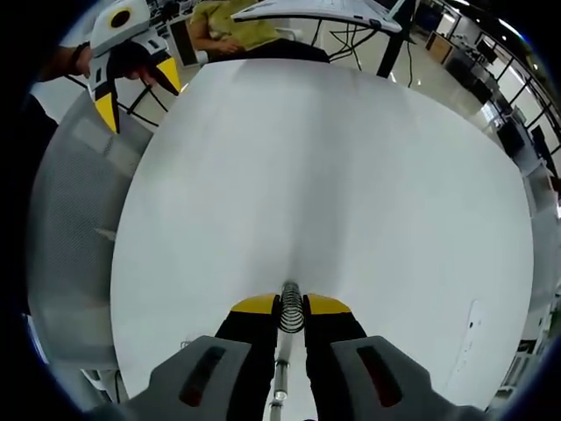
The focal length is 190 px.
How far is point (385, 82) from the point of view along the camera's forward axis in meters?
0.286

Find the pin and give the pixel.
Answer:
[279, 380]

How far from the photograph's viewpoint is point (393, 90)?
0.914ft

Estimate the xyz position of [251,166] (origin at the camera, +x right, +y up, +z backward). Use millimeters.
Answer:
(-45, 57, -215)

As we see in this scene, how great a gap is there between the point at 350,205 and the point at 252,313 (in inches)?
6.32

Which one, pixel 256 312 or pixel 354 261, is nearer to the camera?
pixel 256 312

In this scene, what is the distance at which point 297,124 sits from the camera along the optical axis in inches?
9.28

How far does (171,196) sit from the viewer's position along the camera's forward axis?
20.4 cm

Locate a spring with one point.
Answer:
(291, 318)

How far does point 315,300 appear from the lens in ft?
0.328

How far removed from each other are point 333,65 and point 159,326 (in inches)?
21.27

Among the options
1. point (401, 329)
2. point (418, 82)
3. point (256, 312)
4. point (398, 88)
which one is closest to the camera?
point (256, 312)

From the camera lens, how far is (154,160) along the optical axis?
22.0cm

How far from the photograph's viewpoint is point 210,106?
0.249m

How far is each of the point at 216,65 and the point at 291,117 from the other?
0.265 metres

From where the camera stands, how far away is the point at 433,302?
0.555 ft

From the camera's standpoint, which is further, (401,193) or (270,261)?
(401,193)

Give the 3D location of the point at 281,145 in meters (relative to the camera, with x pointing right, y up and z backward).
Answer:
(-0.008, 0.087, -0.225)

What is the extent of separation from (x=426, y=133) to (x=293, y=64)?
293 mm
